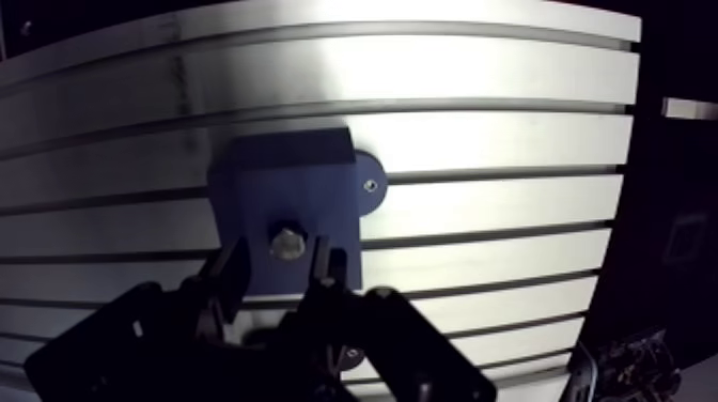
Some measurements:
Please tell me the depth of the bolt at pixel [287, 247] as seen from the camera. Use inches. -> The camera is 7.9 inches from the bolt at pixel [287, 247].
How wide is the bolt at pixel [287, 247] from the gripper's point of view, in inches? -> Approximately 0.7 inches.
